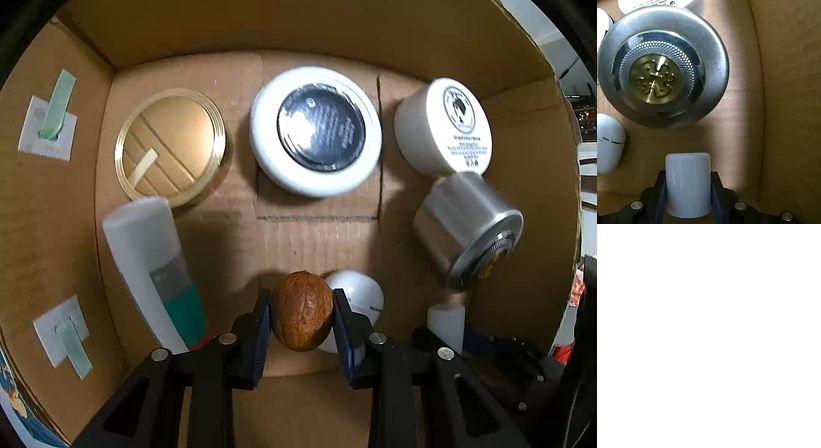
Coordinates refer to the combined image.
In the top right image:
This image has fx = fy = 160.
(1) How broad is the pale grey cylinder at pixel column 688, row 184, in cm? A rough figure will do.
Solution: ~3 centimeters
